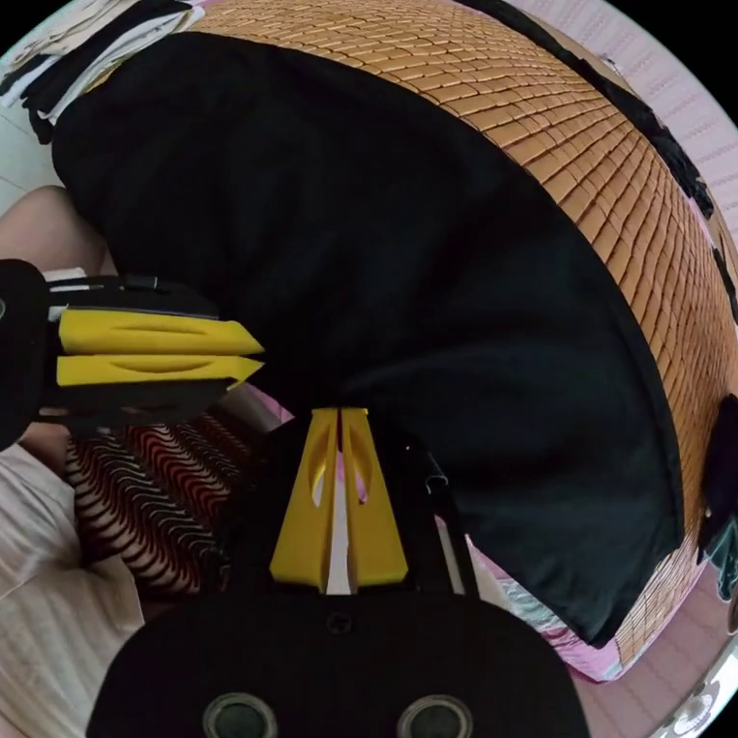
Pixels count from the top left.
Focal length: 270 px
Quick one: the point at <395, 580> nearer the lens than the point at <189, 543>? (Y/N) Y
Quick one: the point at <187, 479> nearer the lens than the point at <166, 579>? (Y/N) N
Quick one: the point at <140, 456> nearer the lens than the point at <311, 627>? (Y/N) N
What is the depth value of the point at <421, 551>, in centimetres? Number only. 5.7
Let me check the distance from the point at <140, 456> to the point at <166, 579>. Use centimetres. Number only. 16.5
